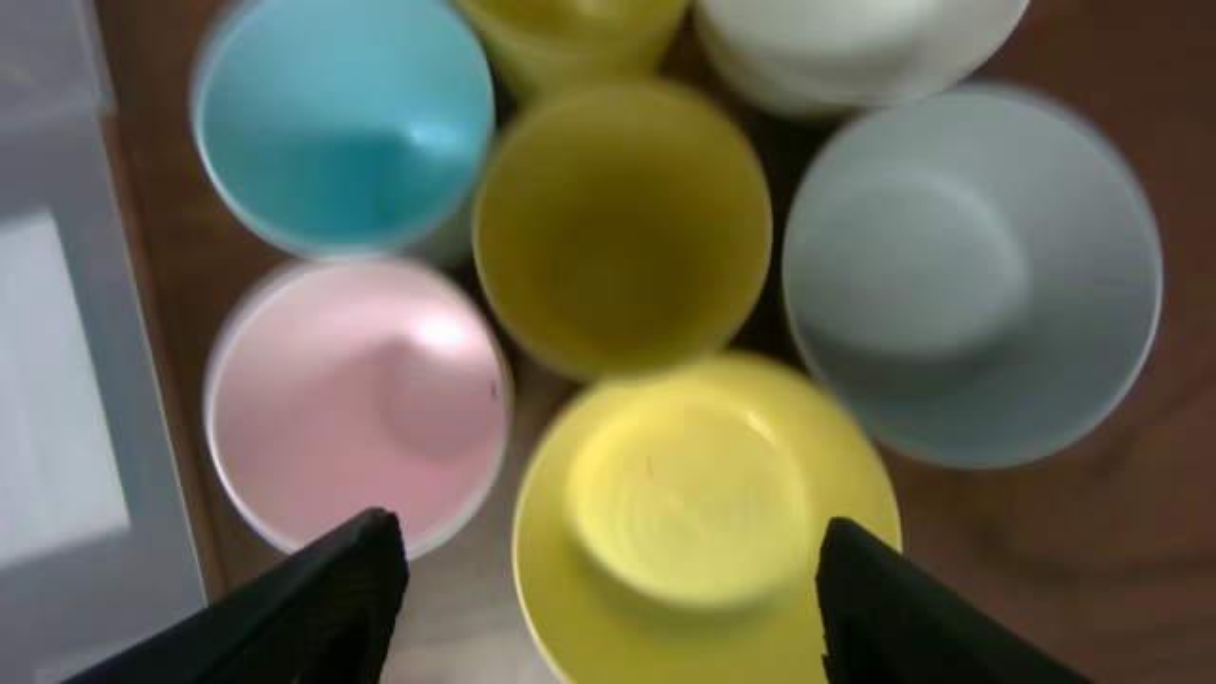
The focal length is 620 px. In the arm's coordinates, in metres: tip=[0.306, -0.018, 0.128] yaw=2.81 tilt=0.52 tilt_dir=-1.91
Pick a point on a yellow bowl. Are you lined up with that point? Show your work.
Yellow bowl: at (652, 519)
Spot straight below the gripper: (602, 466)
Gap right in the image: about 0.019 m
Gap up in the image: about -0.020 m
Image right, in the arm's axes = (cos(yaw), sin(yaw)) = (cos(2.81), sin(2.81)) = (-0.946, 0.326)
Image up, in the arm's axes = (-sin(yaw), cos(yaw)) = (-0.326, -0.946)
Move = gap right * image right + gap up * image up = 0.019 * (-0.946, 0.326) + (-0.020) * (-0.326, -0.946) = (-0.011, 0.025) m
New position = tip + move = (0.306, -0.018) + (-0.011, 0.025) = (0.295, 0.007) m
Distance to move = sqrt((-0.011)^2 + 0.025^2) = 0.027 m
Lined up (within 0.02 m)? 0.027 >= 0.02, so no
